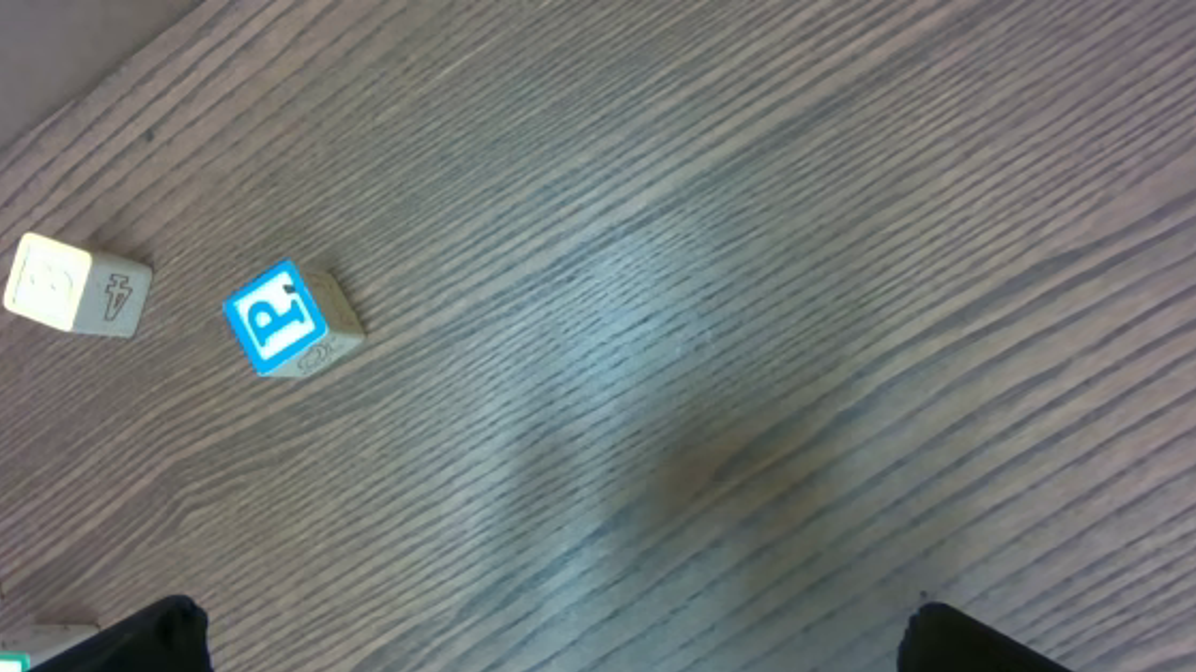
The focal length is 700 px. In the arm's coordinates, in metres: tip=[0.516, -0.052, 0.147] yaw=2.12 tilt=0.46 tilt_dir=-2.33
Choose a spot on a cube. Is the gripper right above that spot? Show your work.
Cube: pixel (75, 289)
Where the gripper would land: (627, 486)
Gap right in the picture ≈ -0.194 m
Gap up in the picture ≈ 0.067 m
Picture right, in the arm's axes = (cos(yaw), sin(yaw)) = (cos(2.12), sin(2.12)) = (-0.522, 0.853)
Picture up, in the arm's axes = (-sin(yaw), cos(yaw)) = (-0.853, -0.522)
Move = gap right · picture right + gap up · picture up = -0.194 · (-0.522, 0.853) + 0.067 · (-0.853, -0.522) = (0.044, -0.200) m
New position = tip + move = (0.516, -0.052) + (0.044, -0.200) = (0.560, -0.252) m
Distance to move = √(0.044² + (-0.200)²) = 0.205 m
Lined up (within 0.02 m)? 0.205 ≥ 0.02, so no
